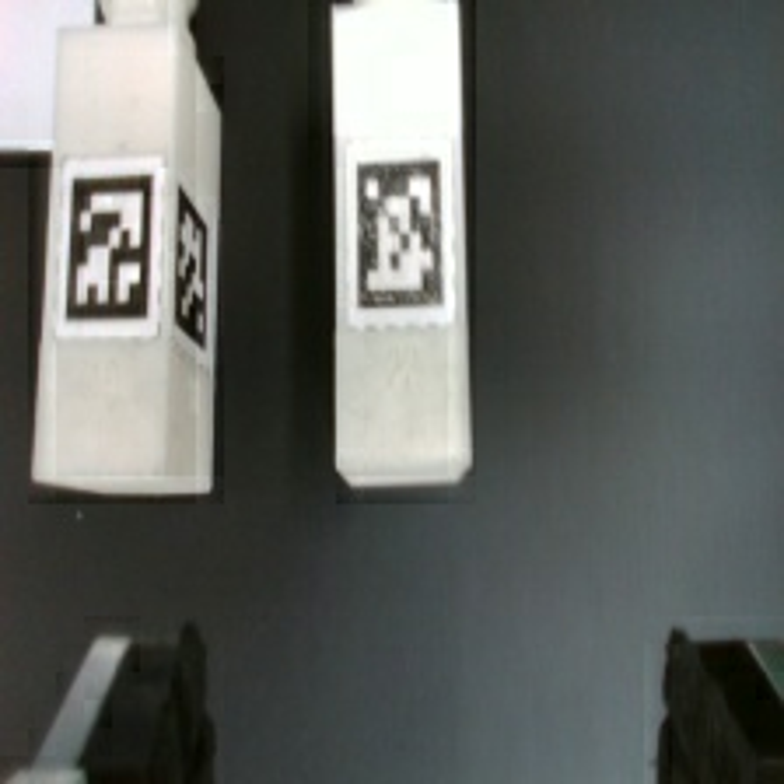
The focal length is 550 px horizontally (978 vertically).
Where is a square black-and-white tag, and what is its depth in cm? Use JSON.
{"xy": [113, 211], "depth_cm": 13.0}
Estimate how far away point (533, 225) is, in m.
0.161
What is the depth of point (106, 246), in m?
0.129
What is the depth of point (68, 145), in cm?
13.2
